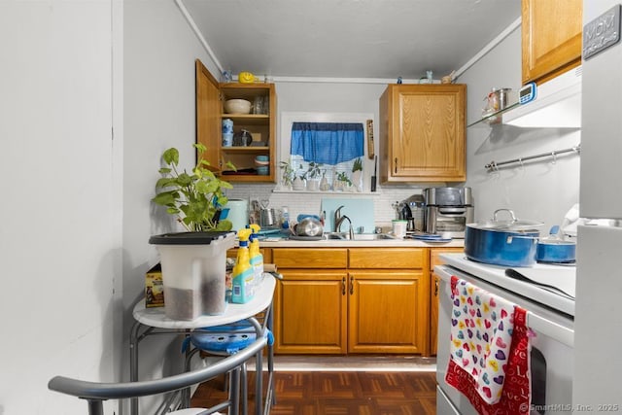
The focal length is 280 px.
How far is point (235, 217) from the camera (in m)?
2.205
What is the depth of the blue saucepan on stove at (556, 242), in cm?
111.2
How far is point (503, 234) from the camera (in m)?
1.070
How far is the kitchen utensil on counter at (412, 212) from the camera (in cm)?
274.4
